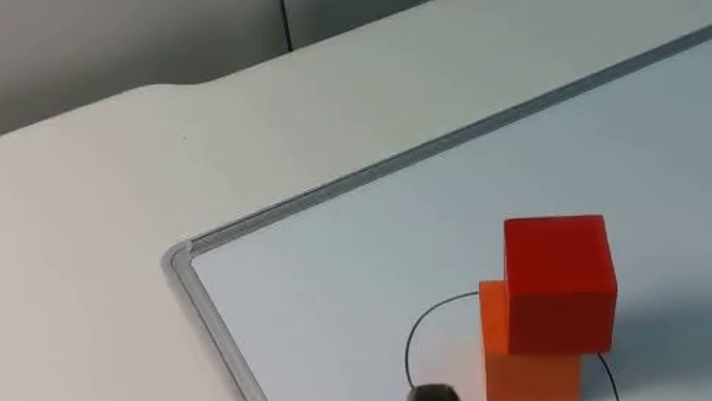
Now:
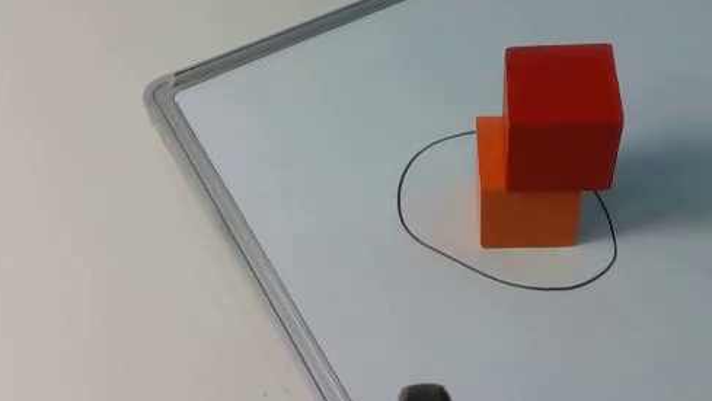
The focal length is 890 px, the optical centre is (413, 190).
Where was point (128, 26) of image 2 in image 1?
[150, 195]
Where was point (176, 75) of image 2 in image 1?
[194, 241]
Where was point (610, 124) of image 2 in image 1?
[604, 293]
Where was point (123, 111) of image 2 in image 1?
[142, 277]
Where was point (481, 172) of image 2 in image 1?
[484, 336]
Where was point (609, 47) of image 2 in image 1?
[600, 218]
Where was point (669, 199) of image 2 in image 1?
[668, 357]
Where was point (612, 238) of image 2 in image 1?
[615, 397]
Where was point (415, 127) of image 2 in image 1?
[421, 288]
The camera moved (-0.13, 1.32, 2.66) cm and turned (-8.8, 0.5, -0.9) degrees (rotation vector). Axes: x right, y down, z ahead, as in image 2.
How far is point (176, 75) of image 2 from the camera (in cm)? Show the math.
Match in image 1: (194, 241)
Lens distortion: small
Without the rotation = (194, 241) rotated by (8.8, -0.5, 0.9) degrees = (185, 100)
Disparity in y = 100 − 75 = 25 px
Pixels from centre = 100 − 190 = -90 px
Depth = (focal length × move down − pixels from centre × move ahead) / disparity = (890 × 1.32 − (-90) × 2.66) / 25 = (1174.8 − (-239.4)) / 25 = 1414.2 / 25 = 56.6 cm
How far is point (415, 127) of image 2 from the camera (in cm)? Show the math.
Match in image 1: (421, 288)
Lens distortion: small
Without the rotation = (421, 288) rotated by (8.8, -0.5, 0.9) degrees = (413, 151)
Disparity in y = 151 − 127 = 24 px
Pixels from centre = 151 − 190 = -39 px
Depth = (focal length × move down − pixels from centre × move ahead) / disparity = (890 × 1.32 − (-39) × 2.66) / 24 = (1174.8 − (-103.74)) / 24 = 1278.54 / 24 = 53.3 cm
